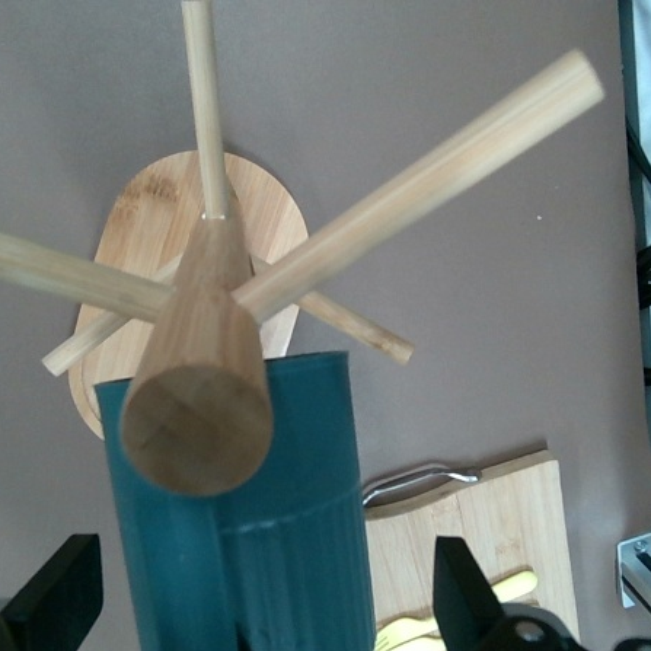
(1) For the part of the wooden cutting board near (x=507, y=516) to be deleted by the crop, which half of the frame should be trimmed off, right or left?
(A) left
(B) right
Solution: B
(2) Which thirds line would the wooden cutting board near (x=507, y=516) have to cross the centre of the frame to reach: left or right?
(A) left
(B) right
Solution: A
